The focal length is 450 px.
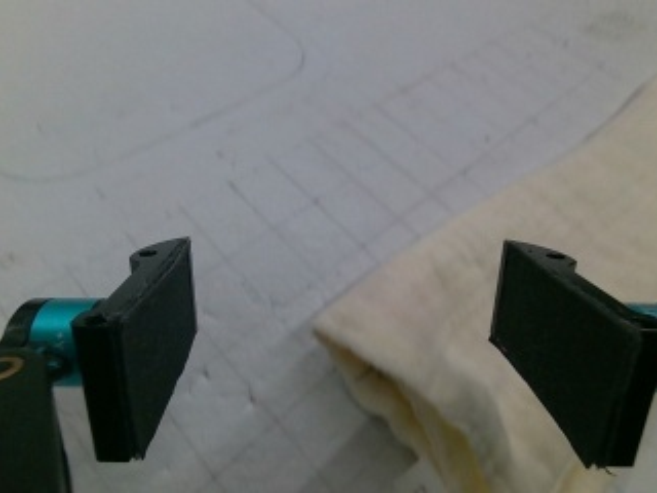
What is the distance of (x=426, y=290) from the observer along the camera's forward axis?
0.127 m

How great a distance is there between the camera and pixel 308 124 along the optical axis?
18.3 cm

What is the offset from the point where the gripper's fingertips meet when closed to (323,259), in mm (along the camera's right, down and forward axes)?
(-5, -3, 34)

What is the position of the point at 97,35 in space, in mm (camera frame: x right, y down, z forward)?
(-102, -93, 189)

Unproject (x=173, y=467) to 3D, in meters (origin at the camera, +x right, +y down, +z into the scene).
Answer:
(-0.038, 0.054, 0.107)

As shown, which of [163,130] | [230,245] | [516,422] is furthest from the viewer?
[163,130]

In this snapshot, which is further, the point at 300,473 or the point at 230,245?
the point at 230,245

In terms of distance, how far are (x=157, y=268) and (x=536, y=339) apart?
7.4 cm

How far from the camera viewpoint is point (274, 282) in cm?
14.0

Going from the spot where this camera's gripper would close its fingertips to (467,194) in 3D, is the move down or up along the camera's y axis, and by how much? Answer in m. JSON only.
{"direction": "up", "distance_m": 0.028}

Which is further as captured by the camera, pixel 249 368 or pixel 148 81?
pixel 148 81

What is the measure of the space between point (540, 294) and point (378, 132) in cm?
11.8

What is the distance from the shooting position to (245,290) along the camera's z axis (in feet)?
0.447

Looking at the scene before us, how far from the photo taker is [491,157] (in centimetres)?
19.3

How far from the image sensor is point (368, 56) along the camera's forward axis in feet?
0.714

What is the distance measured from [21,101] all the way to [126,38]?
0.056 m

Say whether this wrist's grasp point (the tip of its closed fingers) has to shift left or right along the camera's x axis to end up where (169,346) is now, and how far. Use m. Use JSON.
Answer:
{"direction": "left", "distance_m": 0.033}

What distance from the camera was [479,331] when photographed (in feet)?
0.376

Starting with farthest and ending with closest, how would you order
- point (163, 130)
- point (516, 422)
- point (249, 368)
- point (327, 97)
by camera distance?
point (327, 97)
point (163, 130)
point (249, 368)
point (516, 422)

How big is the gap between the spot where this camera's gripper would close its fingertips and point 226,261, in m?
0.044

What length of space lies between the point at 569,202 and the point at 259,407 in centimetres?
12.4

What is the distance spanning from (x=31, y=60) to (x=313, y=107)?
11.7 centimetres

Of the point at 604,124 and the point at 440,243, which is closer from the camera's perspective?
the point at 440,243

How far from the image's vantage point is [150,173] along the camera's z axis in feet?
0.505

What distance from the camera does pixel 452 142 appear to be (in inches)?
7.60

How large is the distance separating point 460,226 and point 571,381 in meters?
0.072

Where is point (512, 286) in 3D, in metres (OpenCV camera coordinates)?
(0.039, 0.008, 0.096)
